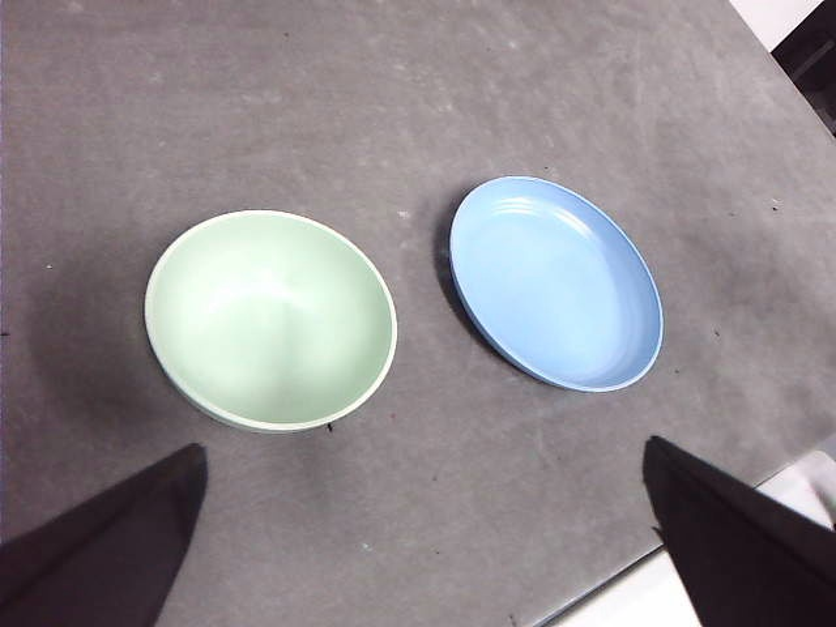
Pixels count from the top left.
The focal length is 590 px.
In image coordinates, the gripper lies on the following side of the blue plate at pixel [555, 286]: left.
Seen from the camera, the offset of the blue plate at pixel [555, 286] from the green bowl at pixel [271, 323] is 8.3 inches to the right, 1.1 inches up and 4.3 inches forward.
